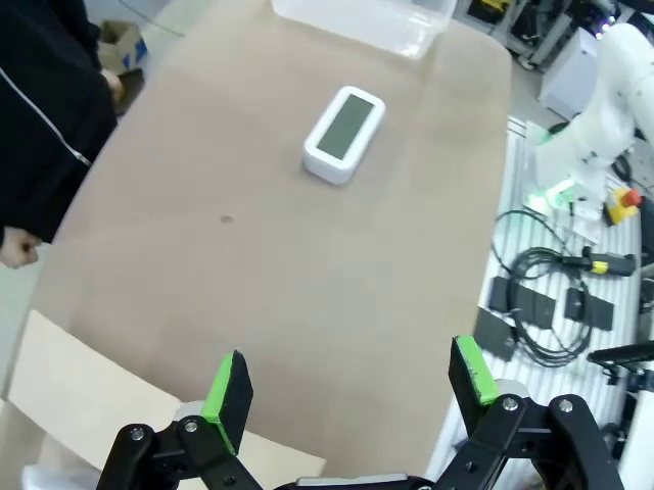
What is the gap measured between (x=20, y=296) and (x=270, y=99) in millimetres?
1528

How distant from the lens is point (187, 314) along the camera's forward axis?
17.23 inches

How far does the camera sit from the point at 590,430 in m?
0.072

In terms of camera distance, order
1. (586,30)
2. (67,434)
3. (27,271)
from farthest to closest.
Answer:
1. (586,30)
2. (27,271)
3. (67,434)

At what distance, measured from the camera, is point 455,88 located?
1.919 feet

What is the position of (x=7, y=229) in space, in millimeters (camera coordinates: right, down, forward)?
(-551, -34, 470)

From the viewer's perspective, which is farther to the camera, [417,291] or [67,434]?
[417,291]

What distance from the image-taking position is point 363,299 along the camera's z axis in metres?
0.463

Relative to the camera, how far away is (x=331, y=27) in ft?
1.901

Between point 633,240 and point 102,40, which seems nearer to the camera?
point 633,240

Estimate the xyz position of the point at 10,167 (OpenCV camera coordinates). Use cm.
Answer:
(-46.1, -11.9, 39.1)

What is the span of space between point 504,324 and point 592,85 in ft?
5.699

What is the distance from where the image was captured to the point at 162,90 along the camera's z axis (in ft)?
1.736

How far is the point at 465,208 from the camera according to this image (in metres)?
0.515

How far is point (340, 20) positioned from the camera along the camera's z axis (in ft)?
1.820

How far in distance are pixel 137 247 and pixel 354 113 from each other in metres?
0.348

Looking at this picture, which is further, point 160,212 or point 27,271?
point 27,271

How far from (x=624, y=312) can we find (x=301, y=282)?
747 mm

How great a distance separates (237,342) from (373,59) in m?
0.506

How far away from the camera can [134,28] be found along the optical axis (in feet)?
4.713

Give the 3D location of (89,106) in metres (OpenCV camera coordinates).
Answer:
(-0.399, -0.241, 0.505)

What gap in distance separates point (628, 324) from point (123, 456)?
0.945 m

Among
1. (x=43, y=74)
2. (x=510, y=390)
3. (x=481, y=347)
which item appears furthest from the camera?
(x=481, y=347)
